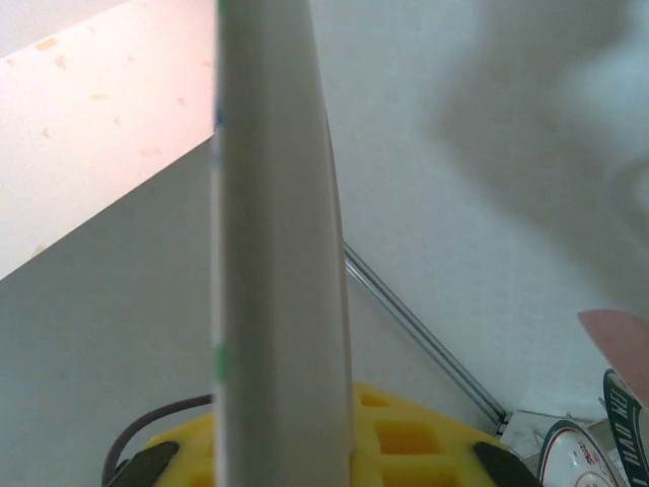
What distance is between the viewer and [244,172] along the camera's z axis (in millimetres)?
57

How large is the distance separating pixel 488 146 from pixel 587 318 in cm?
30.6

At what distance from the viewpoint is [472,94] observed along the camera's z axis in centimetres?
43.9

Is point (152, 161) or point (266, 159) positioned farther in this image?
point (152, 161)

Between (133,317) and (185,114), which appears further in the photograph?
(185,114)

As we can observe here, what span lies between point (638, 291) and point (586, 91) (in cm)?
26.8

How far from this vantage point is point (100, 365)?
2.254ft

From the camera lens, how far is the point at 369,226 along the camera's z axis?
30.81 inches

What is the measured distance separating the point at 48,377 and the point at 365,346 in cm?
60.4

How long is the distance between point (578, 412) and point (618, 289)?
1.259 feet

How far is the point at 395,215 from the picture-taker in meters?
0.697

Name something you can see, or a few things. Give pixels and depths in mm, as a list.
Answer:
- plate [274, 254]: 57 mm

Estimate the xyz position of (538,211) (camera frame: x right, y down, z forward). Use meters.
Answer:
(0.267, -0.044, 0.493)

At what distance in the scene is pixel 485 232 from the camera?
0.579 m

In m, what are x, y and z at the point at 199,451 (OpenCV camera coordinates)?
(-0.019, 0.031, 0.061)

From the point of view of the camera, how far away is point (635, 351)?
0.180 metres

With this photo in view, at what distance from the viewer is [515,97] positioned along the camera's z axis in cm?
41.1

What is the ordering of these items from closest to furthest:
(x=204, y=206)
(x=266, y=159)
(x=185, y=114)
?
(x=266, y=159) < (x=204, y=206) < (x=185, y=114)
